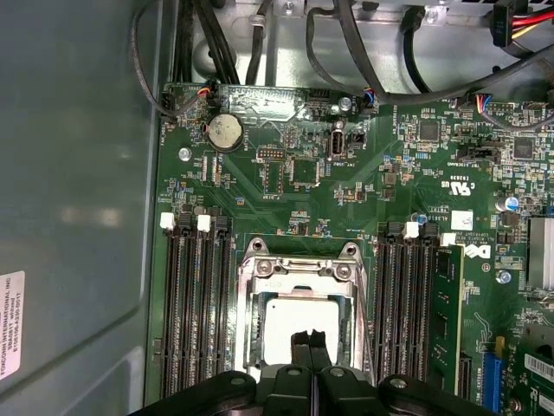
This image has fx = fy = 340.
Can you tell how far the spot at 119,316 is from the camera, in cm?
Close to 17.0 centimeters.
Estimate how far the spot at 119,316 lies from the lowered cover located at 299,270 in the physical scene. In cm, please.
Approximately 9.8 centimeters.
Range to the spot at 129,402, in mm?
It's 196 millimeters away.
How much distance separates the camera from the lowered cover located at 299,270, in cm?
About 19.9 centimeters from the camera.
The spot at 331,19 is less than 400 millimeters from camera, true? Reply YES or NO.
YES
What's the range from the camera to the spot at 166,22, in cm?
It's 20.7 centimeters away.
